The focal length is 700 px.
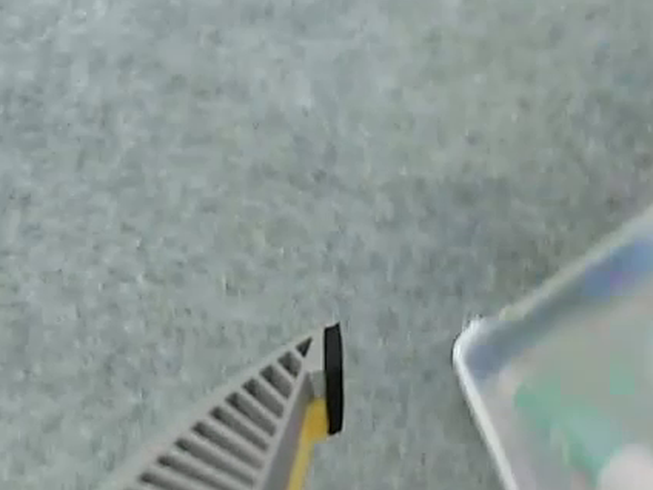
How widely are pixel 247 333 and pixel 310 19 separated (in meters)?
0.137

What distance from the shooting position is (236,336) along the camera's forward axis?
284mm

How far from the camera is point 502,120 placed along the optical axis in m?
0.316

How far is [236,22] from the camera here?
0.979 ft

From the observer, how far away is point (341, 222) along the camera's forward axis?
11.69 inches

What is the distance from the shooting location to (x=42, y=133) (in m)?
0.280

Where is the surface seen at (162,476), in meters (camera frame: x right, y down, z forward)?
(-0.021, 0.030, 0.092)

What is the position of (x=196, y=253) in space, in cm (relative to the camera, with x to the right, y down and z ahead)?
(-5.2, 0.3, 28.5)

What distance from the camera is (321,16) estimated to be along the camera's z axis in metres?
0.305

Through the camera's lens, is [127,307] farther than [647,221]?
No

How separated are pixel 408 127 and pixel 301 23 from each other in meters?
0.064

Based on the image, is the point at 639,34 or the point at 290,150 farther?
the point at 639,34

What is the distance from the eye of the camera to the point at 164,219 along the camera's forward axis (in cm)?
28.4

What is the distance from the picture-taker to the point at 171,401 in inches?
10.91

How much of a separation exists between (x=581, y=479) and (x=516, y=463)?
0.031 metres

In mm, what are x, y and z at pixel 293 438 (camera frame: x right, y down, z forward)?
(-5, 29, 106)

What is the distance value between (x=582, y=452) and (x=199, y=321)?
0.176 m

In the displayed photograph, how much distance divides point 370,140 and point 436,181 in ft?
0.112

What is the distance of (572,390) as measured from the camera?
0.308 metres

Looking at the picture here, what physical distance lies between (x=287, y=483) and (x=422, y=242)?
0.685 ft

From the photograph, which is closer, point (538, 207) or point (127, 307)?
point (127, 307)
